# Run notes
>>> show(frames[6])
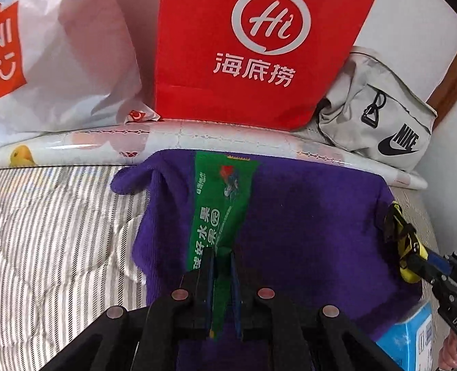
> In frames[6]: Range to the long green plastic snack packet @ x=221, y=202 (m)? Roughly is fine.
about 0.11 meters
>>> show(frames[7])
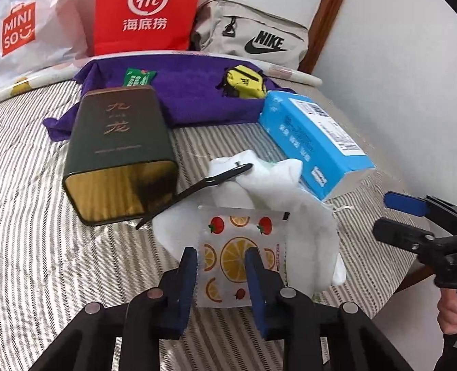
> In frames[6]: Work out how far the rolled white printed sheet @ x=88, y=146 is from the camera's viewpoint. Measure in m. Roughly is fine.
about 0.17 meters
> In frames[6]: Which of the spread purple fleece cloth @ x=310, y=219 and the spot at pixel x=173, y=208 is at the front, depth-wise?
the spot at pixel x=173, y=208
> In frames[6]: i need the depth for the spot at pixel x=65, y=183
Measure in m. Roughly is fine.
about 0.18 meters
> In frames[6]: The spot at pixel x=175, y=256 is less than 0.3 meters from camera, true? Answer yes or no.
yes
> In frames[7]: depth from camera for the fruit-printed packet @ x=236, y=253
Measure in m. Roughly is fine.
about 0.12 meters
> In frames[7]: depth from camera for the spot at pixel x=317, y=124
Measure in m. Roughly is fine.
about 0.23 meters
